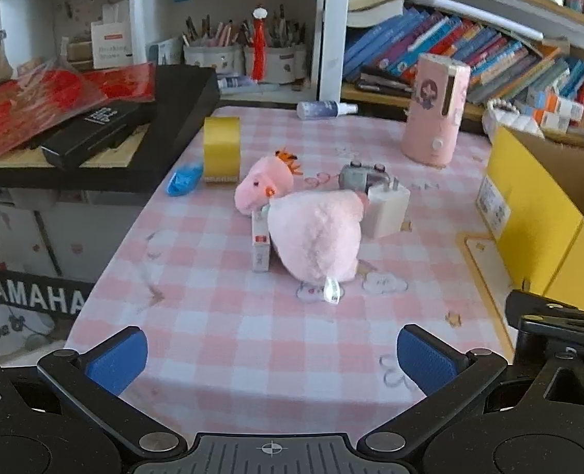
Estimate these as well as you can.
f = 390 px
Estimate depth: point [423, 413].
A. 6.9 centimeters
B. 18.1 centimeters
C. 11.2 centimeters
A
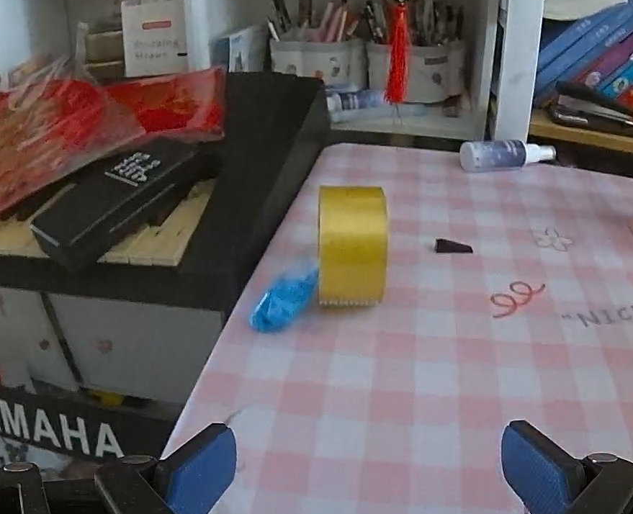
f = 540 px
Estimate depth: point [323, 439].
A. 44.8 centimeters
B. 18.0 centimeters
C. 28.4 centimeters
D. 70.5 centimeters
C
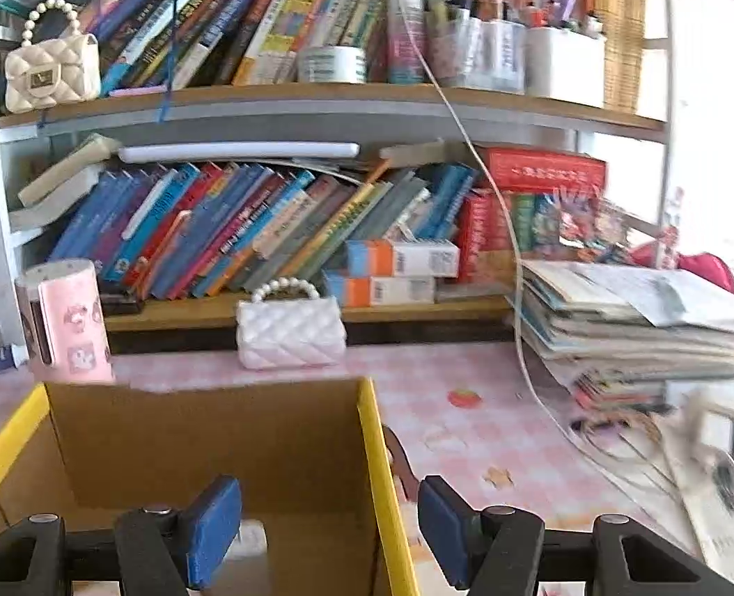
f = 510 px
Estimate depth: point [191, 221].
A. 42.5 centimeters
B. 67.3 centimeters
B
